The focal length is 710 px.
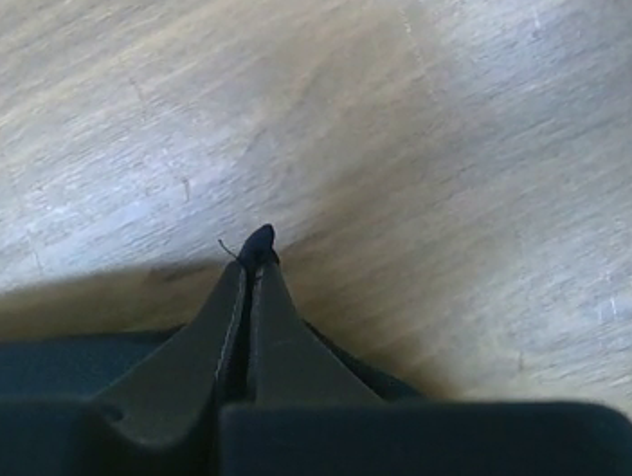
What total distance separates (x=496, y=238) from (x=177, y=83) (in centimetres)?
9.5

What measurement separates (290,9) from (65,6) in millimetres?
63

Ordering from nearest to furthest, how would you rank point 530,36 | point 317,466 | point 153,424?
point 317,466, point 153,424, point 530,36

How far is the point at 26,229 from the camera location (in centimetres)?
20.3

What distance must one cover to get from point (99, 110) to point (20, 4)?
0.121 feet

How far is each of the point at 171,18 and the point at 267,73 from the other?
3.0cm

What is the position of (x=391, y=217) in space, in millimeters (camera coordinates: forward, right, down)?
(191, 20, -6)

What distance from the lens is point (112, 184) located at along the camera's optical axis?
0.647ft

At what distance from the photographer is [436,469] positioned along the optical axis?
3.3 cm

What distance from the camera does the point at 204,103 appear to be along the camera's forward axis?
189mm

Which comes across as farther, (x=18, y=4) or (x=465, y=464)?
(x=18, y=4)

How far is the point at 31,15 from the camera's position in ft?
0.62

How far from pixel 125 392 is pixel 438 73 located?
12.7 centimetres

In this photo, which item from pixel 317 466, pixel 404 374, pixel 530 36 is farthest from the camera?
pixel 404 374

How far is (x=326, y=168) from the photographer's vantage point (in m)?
0.19

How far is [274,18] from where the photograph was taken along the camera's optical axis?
0.18m

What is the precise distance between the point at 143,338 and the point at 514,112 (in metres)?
0.12

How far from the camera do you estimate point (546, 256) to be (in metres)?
0.19

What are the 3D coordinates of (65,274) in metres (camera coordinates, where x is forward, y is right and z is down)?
(0.205, -0.073, 0.011)

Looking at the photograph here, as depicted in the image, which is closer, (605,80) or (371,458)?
(371,458)

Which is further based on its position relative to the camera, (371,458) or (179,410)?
(179,410)

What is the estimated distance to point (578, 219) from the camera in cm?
18.6

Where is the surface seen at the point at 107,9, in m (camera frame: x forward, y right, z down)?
(0.186, -0.057, -0.062)
